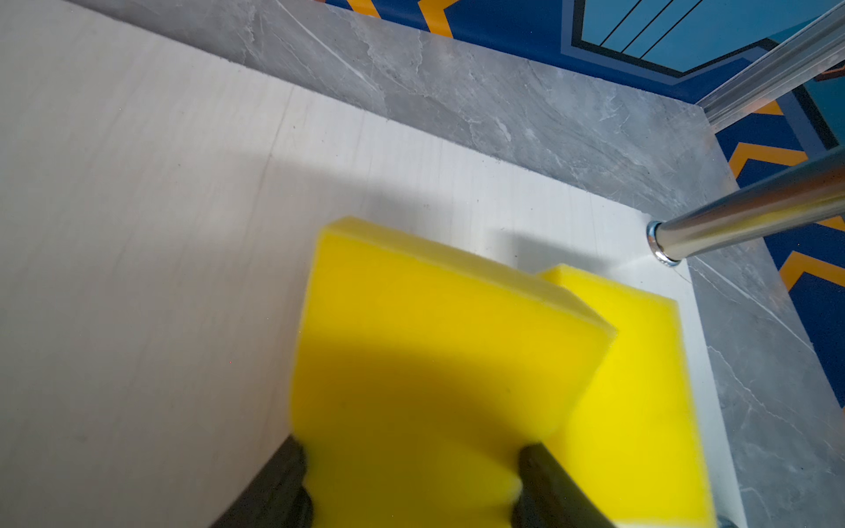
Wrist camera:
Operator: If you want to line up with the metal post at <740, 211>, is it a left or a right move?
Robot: Right.
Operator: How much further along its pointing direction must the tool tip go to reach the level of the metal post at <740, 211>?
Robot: 0.091 meters.
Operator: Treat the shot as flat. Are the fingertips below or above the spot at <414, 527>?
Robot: Above.
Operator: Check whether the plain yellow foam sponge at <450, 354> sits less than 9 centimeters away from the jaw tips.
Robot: Yep.
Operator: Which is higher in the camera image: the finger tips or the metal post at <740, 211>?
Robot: The metal post at <740, 211>.
